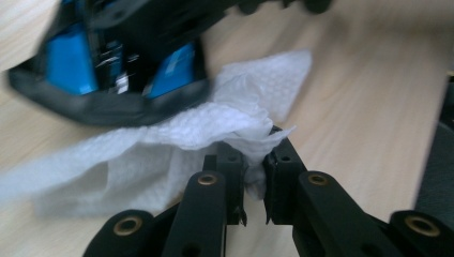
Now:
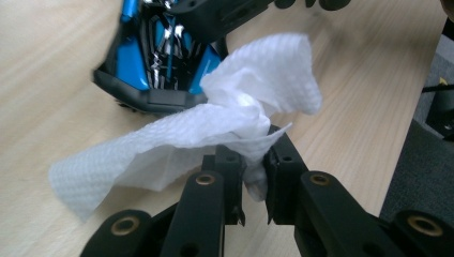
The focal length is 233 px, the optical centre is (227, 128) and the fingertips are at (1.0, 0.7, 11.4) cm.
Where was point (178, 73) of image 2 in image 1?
[135, 70]
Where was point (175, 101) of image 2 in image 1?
[126, 107]
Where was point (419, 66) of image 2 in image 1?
[440, 56]
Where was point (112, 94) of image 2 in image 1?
[36, 102]
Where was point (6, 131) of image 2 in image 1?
out of view
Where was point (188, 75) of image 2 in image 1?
[149, 74]
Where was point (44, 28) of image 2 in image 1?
out of view
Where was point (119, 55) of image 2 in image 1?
[53, 49]
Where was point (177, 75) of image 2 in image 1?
[133, 73]
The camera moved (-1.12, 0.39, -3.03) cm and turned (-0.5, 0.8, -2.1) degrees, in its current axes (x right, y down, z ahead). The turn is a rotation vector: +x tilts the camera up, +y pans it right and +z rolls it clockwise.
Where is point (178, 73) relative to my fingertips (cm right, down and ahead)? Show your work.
In image 1: (135, 70)
Lens distortion: small
Corrected for the turn = (135, 70) rotated by (0.5, -0.8, 2.1) degrees = (133, 64)
Disparity in x = 133 - 178 = -45 px
Pixels from centre = 133 - 227 = -94 px
Depth = (focal length * move right - pixels from centre * move ahead) / disparity = (233 * (-1.12) - (-94) * (-3.03)) / (-45) = (-260.96 - 284.82) / (-45) = -545.78 / (-45) = 12.1 cm
Right of the camera = (x - centre x) * depth / focal length = (178 - 227) * 12.1 / 233 = -2.5 cm
Down from the camera = (y - centre y) * depth / focal length = (73 - 128) * 12.1 / 233 = -2.9 cm
From the fingertips = (right, down, depth) - fingertips = (-2.5, -2.9, 12.1) - (1.0, 0.7, 11.4) = (-3.5, -3.6, 0.7) cm
If I closed now, would that point be between the fingertips? no
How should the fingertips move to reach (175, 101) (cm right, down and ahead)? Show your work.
In image 1: (126, 107)
Lens distortion: small
Corrected for the turn = (126, 107) rotated by (0.5, -0.8, 2.1) degrees = (123, 101)
Disparity in x = 123 - 175 = -52 px
Pixels from centre = 123 - 227 = -104 px
Depth = (focal length * move right - pixels from centre * move ahead) / disparity = (233 * (-1.12) - (-104) * (-3.03)) / (-52) = (-260.96 - 315.12) / (-52) = -576.08 / (-52) = 11.1 cm
Right of the camera = (x - centre x) * depth / focal length = (175 - 227) * 11.1 / 233 = -2.5 cm
Down from the camera = (y - centre y) * depth / focal length = (101 - 128) * 11.1 / 233 = -1.3 cm
From the fingertips = (right, down, depth) - fingertips = (-2.5, -1.3, 11.1) - (1.0, 0.7, 11.4) = (-3.5, -2.0, -0.3) cm
If I closed now, would that point be between the fingertips? no
